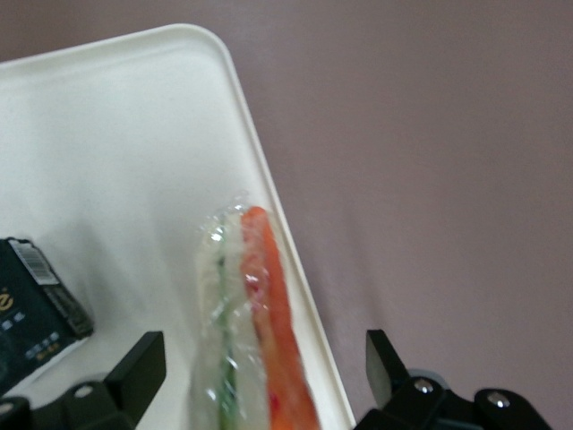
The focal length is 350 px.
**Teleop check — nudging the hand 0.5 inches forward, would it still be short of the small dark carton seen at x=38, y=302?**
Yes

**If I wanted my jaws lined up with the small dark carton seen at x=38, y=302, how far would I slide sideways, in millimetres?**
129 millimetres left

